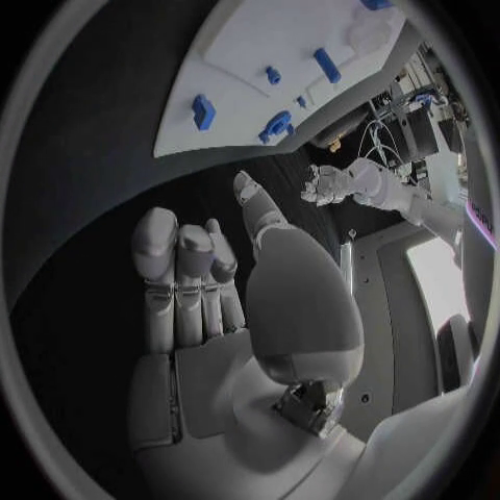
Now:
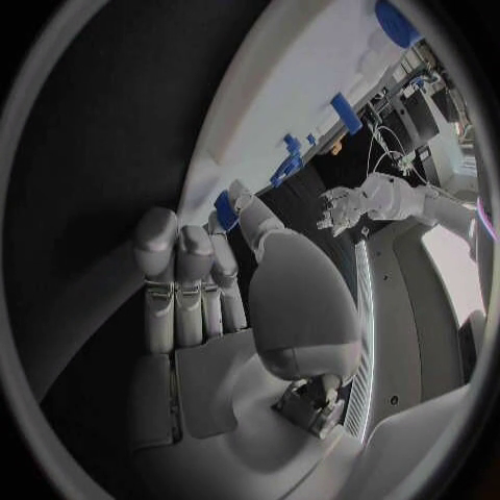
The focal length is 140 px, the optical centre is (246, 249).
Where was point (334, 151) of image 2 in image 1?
[333, 148]
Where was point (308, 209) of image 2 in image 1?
[299, 197]
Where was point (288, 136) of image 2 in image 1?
[270, 70]
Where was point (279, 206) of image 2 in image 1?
[270, 186]
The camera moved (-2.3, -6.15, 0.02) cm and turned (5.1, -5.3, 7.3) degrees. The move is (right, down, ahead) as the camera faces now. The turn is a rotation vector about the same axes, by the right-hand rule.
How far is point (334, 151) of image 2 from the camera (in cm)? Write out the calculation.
Match in image 1: (333, 148)
Lens distortion: too large to triangulate
Estimated depth ≈ 158.1 cm
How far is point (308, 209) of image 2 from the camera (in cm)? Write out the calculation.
Match in image 1: (299, 197)
Lens distortion: too large to triangulate
Estimated depth ≈ 145.8 cm
